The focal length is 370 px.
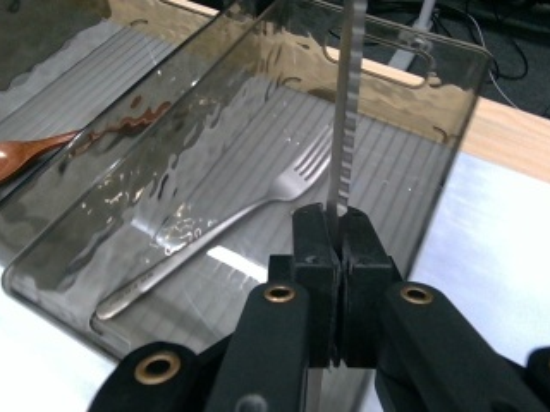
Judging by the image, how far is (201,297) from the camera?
23.1cm

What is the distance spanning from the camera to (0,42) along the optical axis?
0.952 ft

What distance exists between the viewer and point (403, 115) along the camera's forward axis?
297mm

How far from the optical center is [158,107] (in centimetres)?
24.7

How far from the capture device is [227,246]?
0.248m

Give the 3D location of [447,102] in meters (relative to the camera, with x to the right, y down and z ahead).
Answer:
(0.130, -0.078, 0.275)

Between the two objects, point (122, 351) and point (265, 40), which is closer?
point (122, 351)

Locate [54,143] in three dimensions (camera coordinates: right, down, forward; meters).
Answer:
(-0.164, -0.047, 0.283)

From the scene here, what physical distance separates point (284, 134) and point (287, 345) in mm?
256

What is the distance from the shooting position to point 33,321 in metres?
0.226

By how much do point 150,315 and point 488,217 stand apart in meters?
0.232

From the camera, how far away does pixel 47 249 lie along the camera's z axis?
175 millimetres

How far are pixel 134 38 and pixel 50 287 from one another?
277 millimetres

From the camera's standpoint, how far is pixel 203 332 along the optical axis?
0.723 feet

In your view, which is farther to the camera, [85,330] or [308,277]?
[85,330]

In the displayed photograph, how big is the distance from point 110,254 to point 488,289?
9.04 inches

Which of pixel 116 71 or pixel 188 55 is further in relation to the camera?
pixel 116 71

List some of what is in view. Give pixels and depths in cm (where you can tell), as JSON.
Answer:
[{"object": "knife", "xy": [346, 110]}, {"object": "fork", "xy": [291, 186], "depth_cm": 27.1}]
